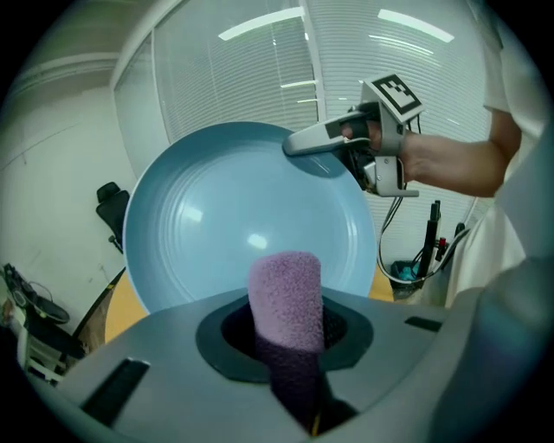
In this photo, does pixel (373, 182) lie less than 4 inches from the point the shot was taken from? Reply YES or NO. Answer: NO
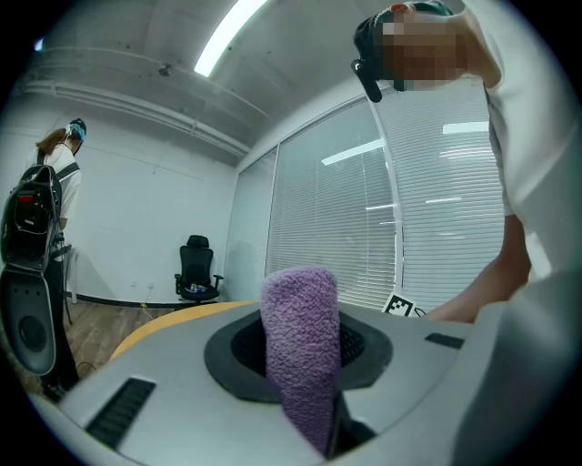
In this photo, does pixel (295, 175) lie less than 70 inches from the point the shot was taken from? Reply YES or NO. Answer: YES
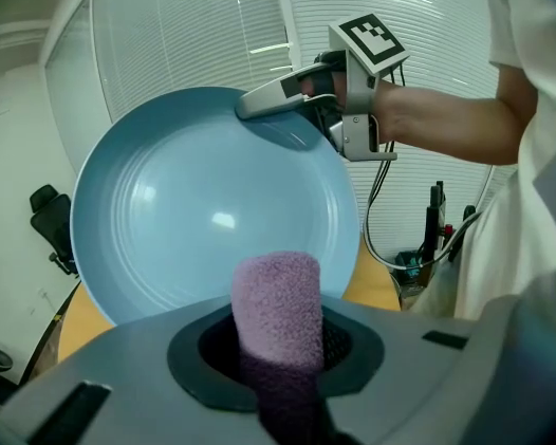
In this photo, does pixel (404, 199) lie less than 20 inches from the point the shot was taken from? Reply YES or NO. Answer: NO
